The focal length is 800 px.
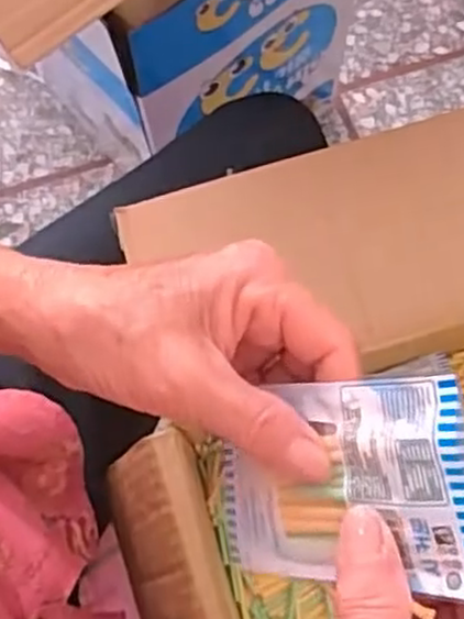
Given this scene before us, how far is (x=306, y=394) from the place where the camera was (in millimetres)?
287

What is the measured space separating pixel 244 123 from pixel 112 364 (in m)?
0.391

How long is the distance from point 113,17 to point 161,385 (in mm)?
451

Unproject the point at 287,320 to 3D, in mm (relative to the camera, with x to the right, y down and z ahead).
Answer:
(19, 2, 274)

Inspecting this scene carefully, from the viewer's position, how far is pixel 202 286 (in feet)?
0.902

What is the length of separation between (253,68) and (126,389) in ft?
2.113

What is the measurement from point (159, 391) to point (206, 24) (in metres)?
0.521

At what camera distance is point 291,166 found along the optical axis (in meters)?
0.501

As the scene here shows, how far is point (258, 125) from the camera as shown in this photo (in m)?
0.621

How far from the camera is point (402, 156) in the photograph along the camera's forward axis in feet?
1.610

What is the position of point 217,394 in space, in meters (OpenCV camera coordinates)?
(-0.005, 0.026, 0.267)

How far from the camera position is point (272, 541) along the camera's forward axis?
29.6 cm

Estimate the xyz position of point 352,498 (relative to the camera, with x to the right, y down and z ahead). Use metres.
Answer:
(0.039, 0.059, 0.267)

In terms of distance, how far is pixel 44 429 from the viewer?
0.470 m

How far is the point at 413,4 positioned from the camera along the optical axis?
119.7 centimetres

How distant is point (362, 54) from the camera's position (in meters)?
1.180
